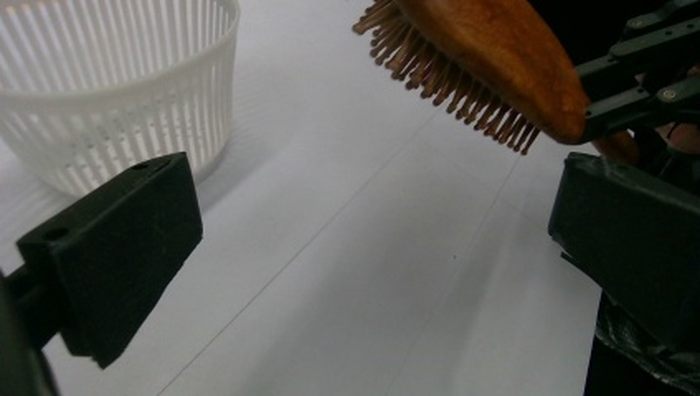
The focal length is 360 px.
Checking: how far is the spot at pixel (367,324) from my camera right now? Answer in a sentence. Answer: The distance from the camera to the spot at pixel (367,324) is 22.0 cm.
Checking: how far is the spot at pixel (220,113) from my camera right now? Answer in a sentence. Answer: The distance from the camera to the spot at pixel (220,113) is 22.9 cm.
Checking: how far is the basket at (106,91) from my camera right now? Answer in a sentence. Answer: The distance from the camera to the basket at (106,91) is 15.2 cm.
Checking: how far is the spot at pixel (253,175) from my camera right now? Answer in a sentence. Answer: The distance from the camera to the spot at pixel (253,175) is 26.2 cm.
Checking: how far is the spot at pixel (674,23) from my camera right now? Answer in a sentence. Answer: The distance from the camera to the spot at pixel (674,23) is 19.9 cm.
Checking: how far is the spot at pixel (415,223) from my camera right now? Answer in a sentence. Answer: The distance from the camera to the spot at pixel (415,223) is 27.5 cm.
